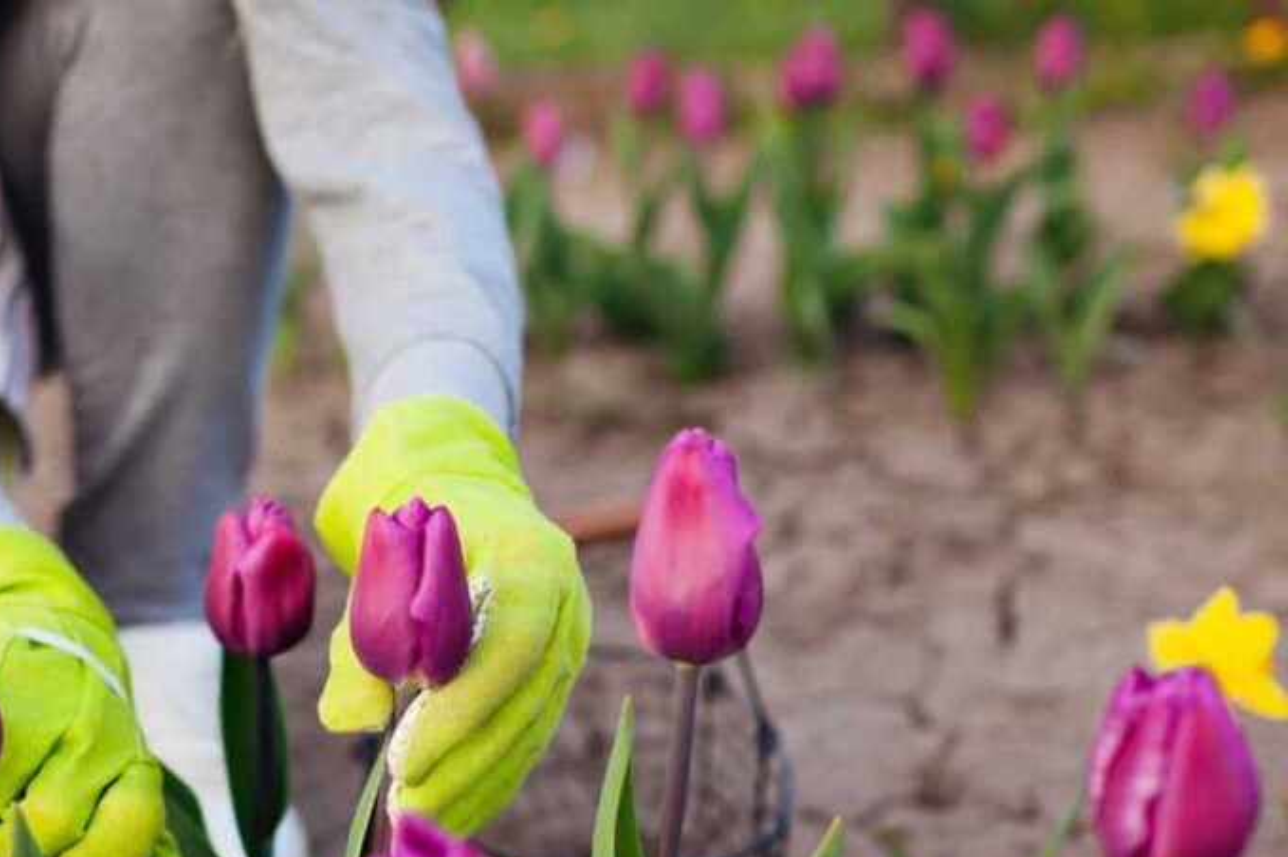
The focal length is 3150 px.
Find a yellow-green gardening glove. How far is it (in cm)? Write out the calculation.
Position in the image: (507, 611)
Edge pixels: (439, 397), (484, 820)
Size in pixels = sqrt((484 - 439)^2 + (820 - 397)^2) = 425 px
True size ≈ 13.6 cm
Depth = focal length * true size / size in pixels = 3150 * 13.6 / 425 = 100.8 cm
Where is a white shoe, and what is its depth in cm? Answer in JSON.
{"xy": [200, 738], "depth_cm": 137.4}
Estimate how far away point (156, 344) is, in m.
1.456
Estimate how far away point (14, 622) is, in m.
1.005
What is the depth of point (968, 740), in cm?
155.6
